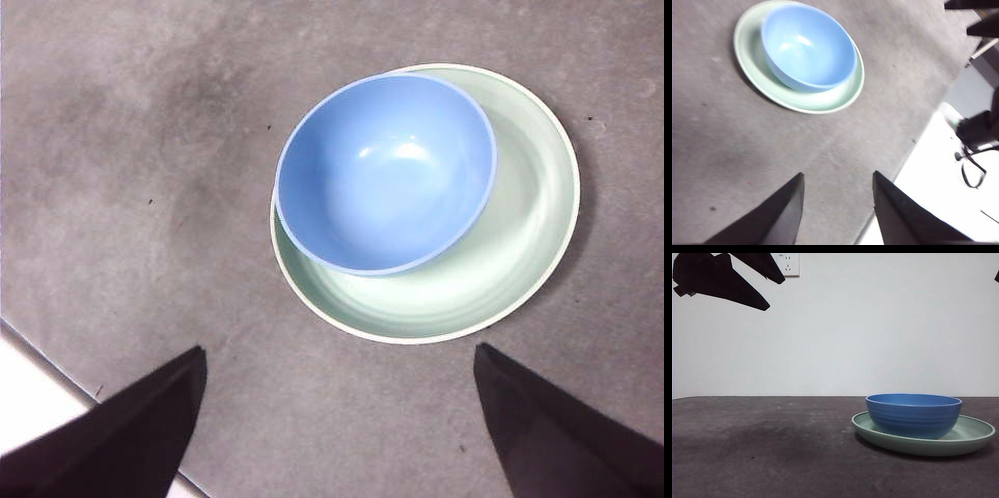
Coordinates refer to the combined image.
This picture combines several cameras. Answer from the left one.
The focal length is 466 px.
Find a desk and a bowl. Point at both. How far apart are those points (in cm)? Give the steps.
Desk: pixel (125, 156), depth: about 43.2 cm
Bowl: pixel (384, 172), depth: about 34.5 cm
Offset across the image: about 23.1 cm
Depth offset = 43.2 - 34.5 = 8.7 cm
Distance = sqrt(offset across the image^2 + depth offset^2) = sqrt(23.1^2 + 8.7^2) = 24.7 cm
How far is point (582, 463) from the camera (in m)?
0.08
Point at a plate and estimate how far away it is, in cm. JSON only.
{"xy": [519, 239], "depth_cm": 29.4}
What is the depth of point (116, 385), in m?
0.35
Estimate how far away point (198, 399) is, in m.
0.12
